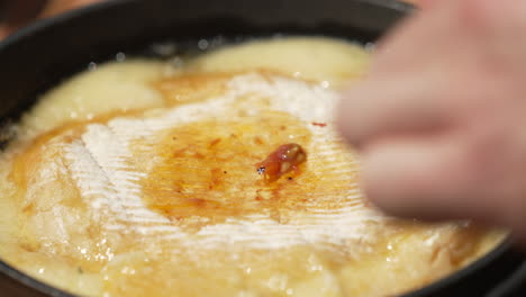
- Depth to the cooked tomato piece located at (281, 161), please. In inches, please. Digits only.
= 13.5
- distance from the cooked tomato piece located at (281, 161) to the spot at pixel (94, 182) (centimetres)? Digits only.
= 6.8
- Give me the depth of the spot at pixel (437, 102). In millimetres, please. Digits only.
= 243
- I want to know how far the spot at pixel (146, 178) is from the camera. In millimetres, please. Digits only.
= 343
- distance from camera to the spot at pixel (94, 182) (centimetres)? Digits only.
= 33.5
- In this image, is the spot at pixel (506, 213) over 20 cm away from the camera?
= Yes
